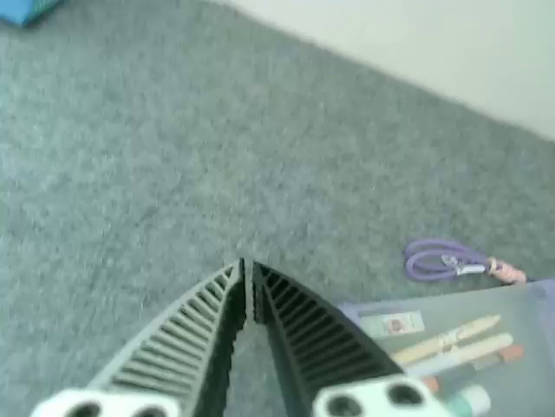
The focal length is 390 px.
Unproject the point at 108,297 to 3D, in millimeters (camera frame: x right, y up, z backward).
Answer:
(-117, -62, -274)

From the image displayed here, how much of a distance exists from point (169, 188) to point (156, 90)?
11.0 centimetres

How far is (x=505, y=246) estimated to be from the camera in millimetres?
410

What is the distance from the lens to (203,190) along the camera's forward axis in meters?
0.338

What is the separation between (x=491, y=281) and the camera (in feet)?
1.248

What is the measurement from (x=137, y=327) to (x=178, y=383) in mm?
208

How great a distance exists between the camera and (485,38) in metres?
0.445

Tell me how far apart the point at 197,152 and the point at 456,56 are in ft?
1.092

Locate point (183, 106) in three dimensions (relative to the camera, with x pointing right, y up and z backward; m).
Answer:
(-0.089, 0.098, -0.377)

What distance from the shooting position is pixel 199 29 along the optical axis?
1.431ft

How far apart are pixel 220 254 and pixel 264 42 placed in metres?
0.274

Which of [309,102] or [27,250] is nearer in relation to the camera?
[27,250]

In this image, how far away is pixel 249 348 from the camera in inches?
11.18

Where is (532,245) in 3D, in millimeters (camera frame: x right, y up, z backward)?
(274, -39, -422)

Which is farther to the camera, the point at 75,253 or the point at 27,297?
the point at 75,253

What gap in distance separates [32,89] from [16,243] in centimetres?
14.5

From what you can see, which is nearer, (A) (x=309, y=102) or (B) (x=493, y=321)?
(B) (x=493, y=321)

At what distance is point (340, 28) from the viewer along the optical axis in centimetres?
46.7

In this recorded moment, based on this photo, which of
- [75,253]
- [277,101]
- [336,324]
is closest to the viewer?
[336,324]

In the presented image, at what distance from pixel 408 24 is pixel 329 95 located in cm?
12.3

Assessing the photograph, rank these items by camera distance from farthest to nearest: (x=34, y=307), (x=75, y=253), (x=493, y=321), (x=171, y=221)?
(x=493, y=321) > (x=171, y=221) > (x=75, y=253) > (x=34, y=307)

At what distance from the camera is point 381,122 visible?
0.450 metres

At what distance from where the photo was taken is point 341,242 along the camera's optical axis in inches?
13.90
